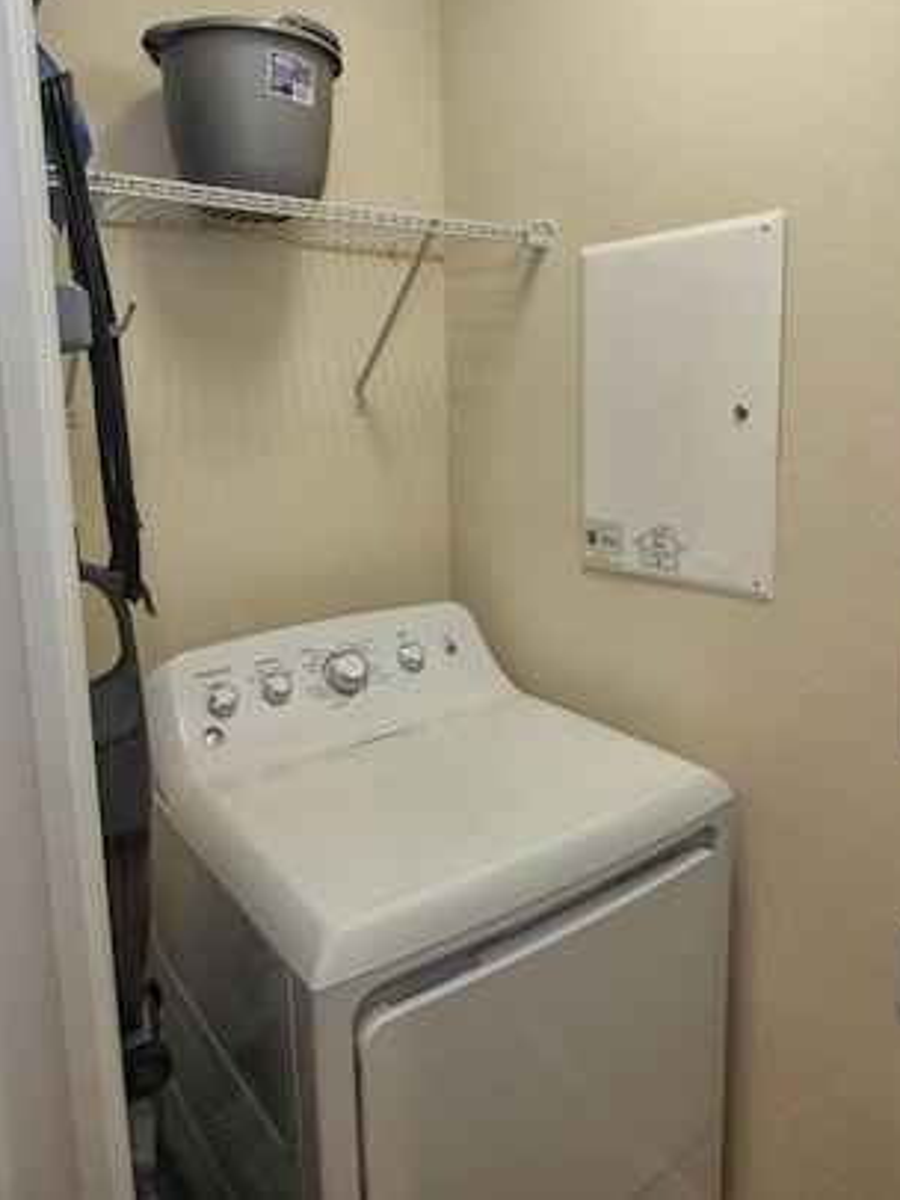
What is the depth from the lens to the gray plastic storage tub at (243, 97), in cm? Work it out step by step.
Edges: (144, 51), (341, 51)
Physical size across the line of sight ≈ 25.8 cm
Size in the image = 341 − 144 = 197 px
Focal length ≈ 880 px
Depth = focal length × physical size / size in the image = 880 × 25.8 / 197 = 115.2 cm
